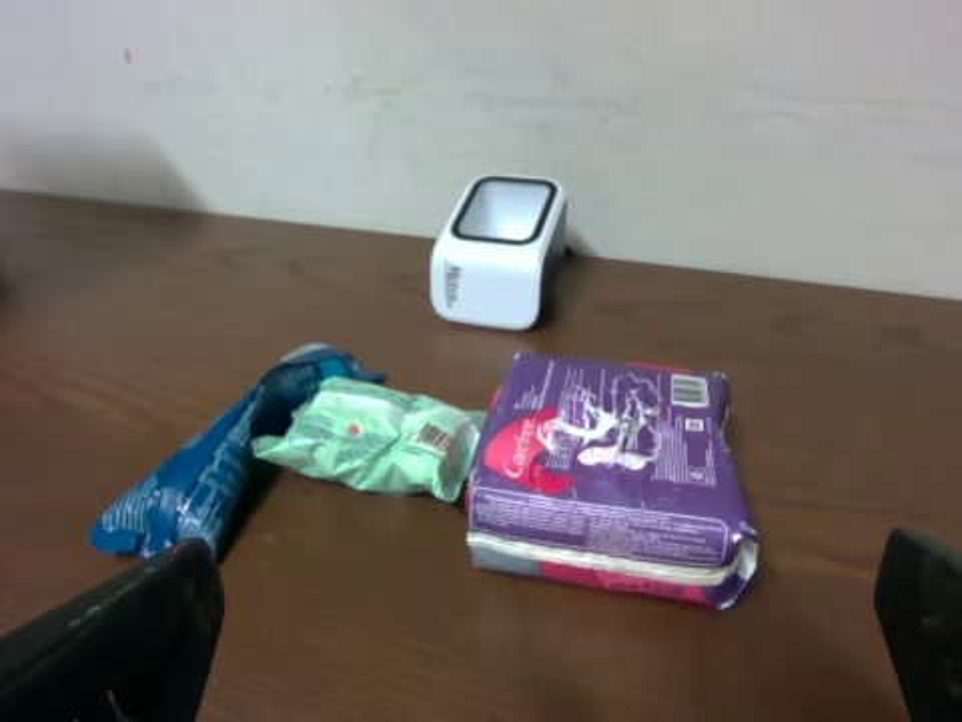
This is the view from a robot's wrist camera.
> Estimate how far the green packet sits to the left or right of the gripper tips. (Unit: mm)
Left: 83 millimeters
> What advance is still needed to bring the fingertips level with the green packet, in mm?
218 millimeters
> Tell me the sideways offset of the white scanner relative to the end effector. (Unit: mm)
Left: 33 millimeters
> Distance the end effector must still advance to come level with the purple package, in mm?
150 millimeters
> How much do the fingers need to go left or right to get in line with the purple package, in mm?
Right: 27 millimeters
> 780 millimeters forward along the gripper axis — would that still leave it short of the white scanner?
No
